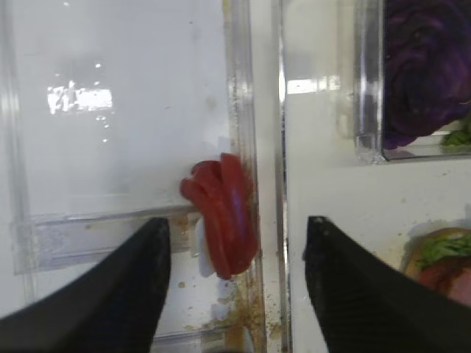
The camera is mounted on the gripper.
Prompt: If the dark purple cabbage stays put, which way does the red tomato slice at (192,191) go to reach it, right or left?
Response: right

Prompt: Please state whether the dark purple cabbage is down or up from the red tomato slice in the image frame.
Response: up

Prompt: Would going 90 mm forward take the gripper's fingertips beyond the red tomato slice? Write 1 for yes and 0 for no.
Response: 0

